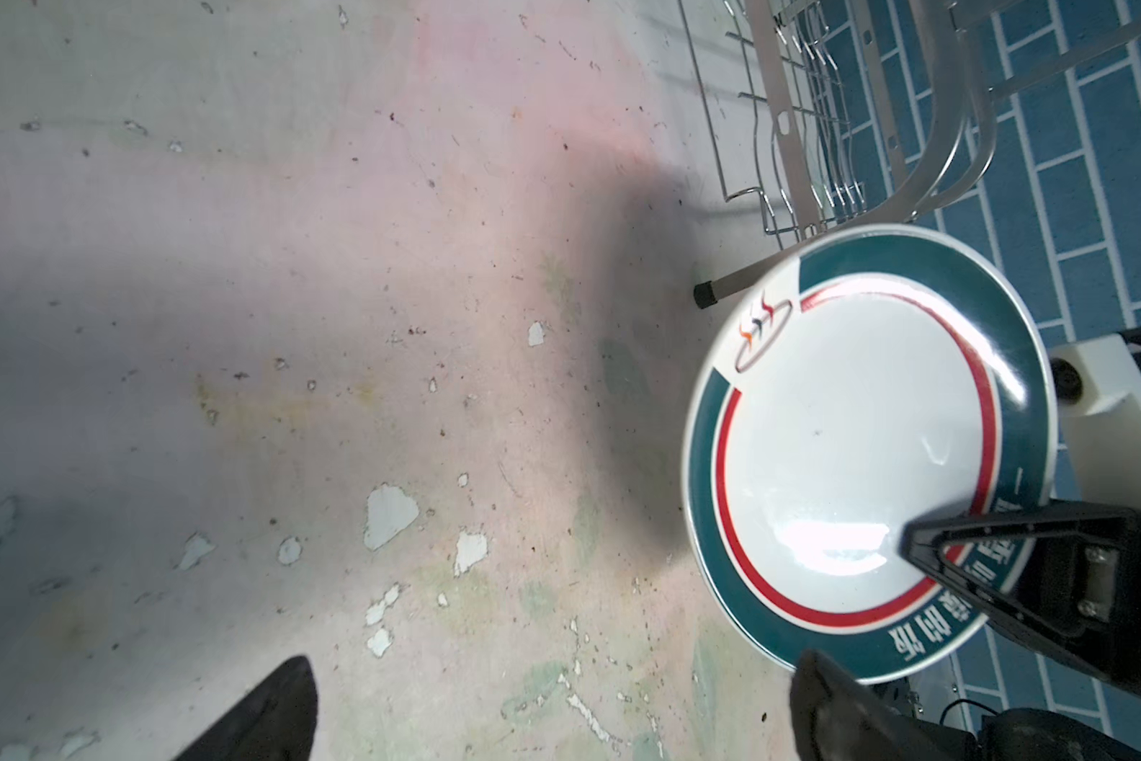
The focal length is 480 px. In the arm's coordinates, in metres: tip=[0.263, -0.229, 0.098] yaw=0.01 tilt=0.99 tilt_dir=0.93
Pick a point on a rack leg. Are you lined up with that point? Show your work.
Rack leg: at (709, 293)
Spot straight below the gripper: (371, 606)
Offset right in the picture ≈ 0.205 m
Offset up in the picture ≈ 0.160 m
Picture right, in the arm's axes = (cos(yaw), sin(yaw)) = (cos(0.01), sin(0.01)) = (1.000, 0.010)
Picture up, in the arm's axes = (-sin(yaw), cos(yaw)) = (-0.010, 1.000)
Move = offset right * picture right + offset up * picture up = 0.205 * (1.000, 0.010) + 0.160 * (-0.010, 1.000) = (0.203, 0.162) m
New position = tip + move = (0.263, -0.229) + (0.203, 0.162) = (0.466, -0.067) m
Distance to move = sqrt(0.203^2 + 0.162^2) = 0.260 m
Lined up (within 0.02 m)? 0.260 >= 0.02, so no
